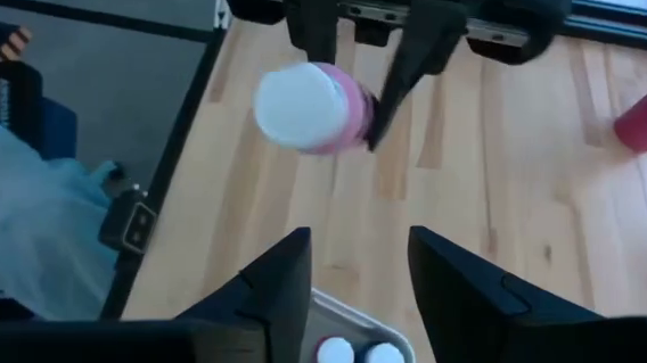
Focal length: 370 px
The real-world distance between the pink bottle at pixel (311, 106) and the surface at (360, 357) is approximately 246 millimeters.
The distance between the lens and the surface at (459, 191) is 450 millimeters.
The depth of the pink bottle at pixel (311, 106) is 115 millimeters.
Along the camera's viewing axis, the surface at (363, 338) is 339 millimeters out.
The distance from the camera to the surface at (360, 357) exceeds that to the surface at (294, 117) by 179 millimeters.
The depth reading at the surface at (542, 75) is 539 millimeters.
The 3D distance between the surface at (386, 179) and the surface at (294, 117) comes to 347 millimeters.
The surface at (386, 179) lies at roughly 452 millimeters from the camera.
